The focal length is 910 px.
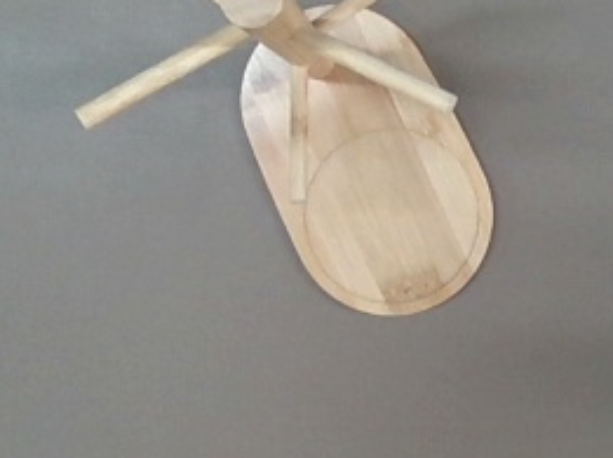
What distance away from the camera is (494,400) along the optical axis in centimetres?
63.6

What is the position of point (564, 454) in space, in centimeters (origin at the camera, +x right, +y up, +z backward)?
(18.4, -16.1, -63.5)

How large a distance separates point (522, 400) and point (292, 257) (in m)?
0.191

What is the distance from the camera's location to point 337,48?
1.341ft

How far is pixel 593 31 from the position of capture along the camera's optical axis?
604 millimetres

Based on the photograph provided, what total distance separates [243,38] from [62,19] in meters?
0.291

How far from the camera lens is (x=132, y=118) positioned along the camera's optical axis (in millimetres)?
639

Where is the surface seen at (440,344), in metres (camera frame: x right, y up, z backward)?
(0.095, -0.081, -0.635)

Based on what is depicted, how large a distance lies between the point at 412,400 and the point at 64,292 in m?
0.255

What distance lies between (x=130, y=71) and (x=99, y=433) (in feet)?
0.838

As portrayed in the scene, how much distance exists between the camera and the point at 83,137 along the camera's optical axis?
64.4cm

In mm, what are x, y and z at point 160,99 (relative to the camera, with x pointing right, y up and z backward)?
(-98, 89, -637)

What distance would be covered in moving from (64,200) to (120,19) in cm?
13.0

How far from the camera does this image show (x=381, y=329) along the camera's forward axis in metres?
0.638

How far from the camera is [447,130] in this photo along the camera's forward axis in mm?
610

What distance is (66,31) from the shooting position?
2.091 feet

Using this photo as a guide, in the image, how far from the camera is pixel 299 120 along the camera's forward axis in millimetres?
593

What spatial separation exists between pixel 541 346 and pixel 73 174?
34.6 cm
